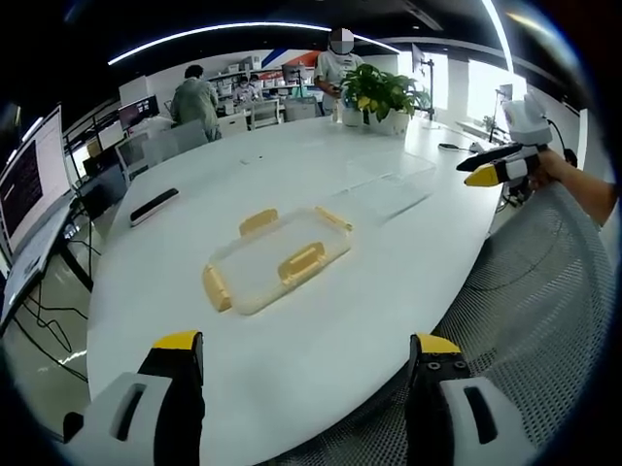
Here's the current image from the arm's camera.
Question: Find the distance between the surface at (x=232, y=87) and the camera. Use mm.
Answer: Maybe 3497 mm.

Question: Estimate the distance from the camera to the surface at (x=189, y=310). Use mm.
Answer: 202 mm or so.

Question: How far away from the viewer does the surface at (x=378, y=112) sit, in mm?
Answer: Approximately 685 mm.

